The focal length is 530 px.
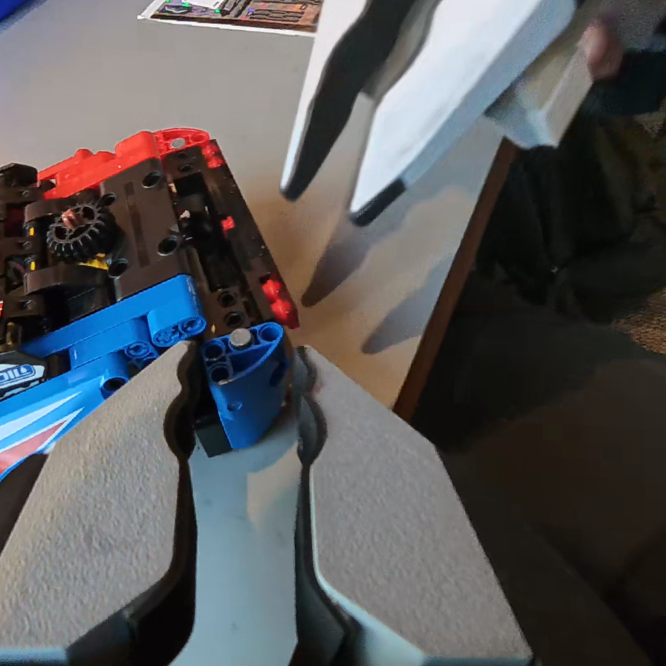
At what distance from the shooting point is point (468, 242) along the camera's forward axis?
20.9cm

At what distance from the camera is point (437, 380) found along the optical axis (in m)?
0.27

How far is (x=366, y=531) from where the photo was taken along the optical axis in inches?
3.08

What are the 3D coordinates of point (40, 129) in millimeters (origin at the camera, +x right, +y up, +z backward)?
(-171, 117, -303)

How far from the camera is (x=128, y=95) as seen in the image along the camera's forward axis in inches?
11.98

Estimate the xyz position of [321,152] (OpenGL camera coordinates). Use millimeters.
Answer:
(-5, 53, -169)

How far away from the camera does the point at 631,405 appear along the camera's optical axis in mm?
254

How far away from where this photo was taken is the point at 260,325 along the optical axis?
145 millimetres

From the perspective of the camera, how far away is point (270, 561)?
14.6cm

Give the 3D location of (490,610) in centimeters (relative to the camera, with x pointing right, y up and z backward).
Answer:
(2.0, -3.6, -6.9)

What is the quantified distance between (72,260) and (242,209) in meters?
0.06

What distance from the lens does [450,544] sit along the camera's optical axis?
78 mm

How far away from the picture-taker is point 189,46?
32.1cm
